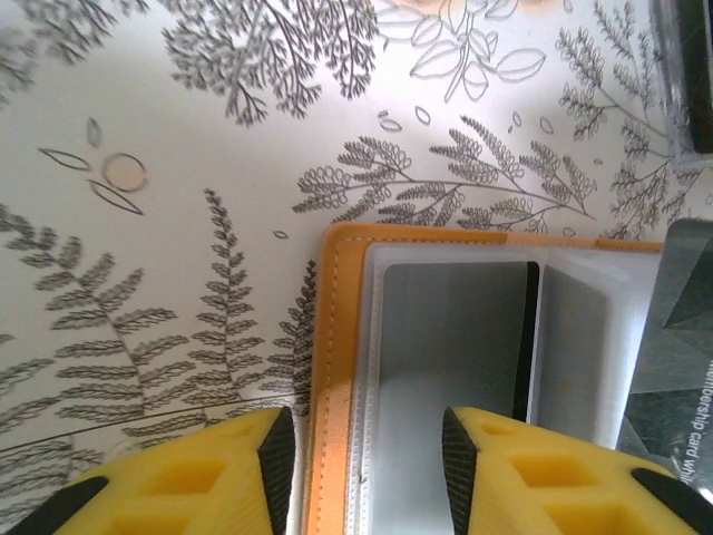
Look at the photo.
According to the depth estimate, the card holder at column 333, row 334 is 100mm from the camera.
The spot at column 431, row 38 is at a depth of 112mm.
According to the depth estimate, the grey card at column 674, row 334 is 93mm from the camera.
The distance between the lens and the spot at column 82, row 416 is 86mm.
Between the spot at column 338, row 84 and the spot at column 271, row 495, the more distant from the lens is the spot at column 338, row 84.
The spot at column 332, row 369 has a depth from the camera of 101mm.
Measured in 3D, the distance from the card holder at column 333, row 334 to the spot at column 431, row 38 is 80mm.
